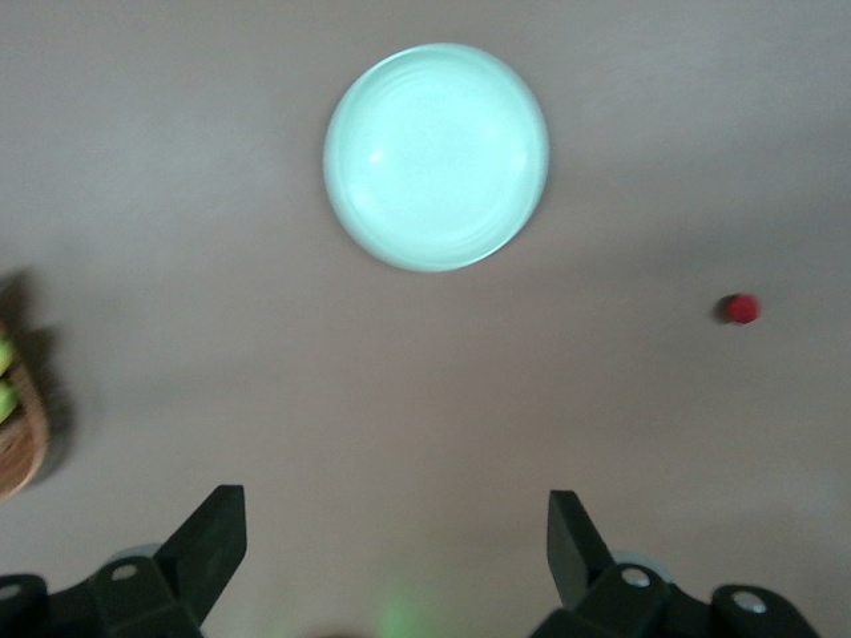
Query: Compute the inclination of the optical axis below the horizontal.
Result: 73 degrees
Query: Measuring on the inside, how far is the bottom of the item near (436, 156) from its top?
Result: 0.8 in
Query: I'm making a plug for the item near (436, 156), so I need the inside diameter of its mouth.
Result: 7.5 in
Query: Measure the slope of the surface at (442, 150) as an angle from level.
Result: 1 degree
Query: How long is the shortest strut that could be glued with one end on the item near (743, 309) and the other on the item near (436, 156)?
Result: 9.4 in
